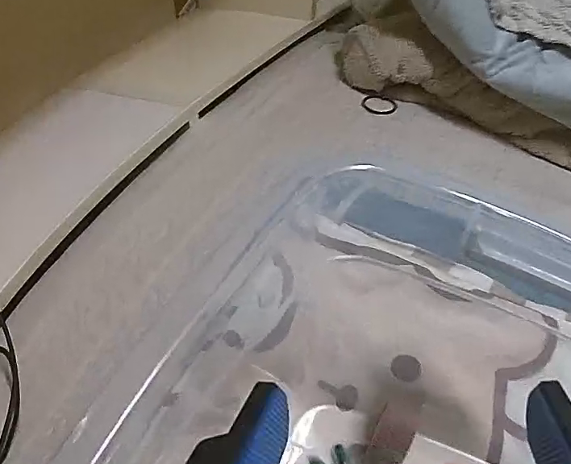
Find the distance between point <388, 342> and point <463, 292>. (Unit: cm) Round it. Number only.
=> 8
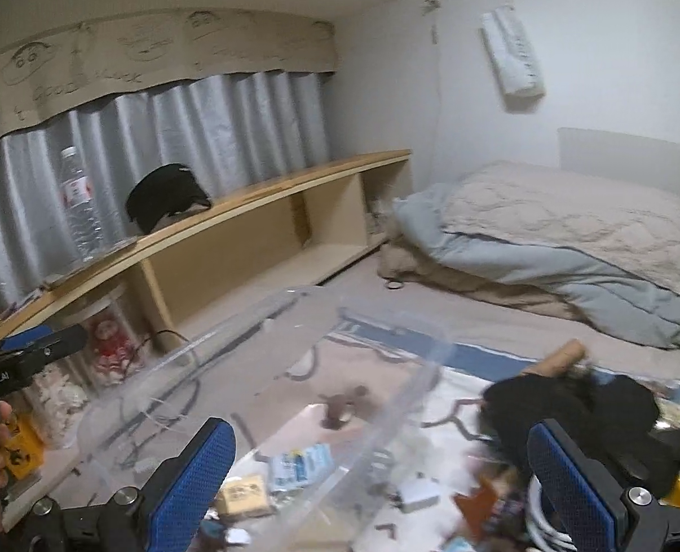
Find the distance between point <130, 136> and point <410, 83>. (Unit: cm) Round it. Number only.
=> 96
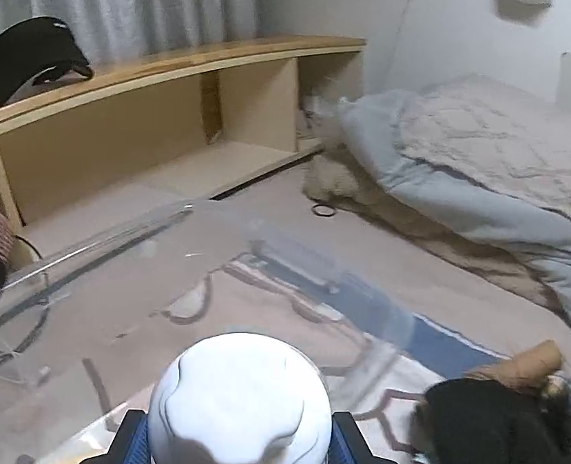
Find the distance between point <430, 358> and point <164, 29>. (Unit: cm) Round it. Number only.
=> 98
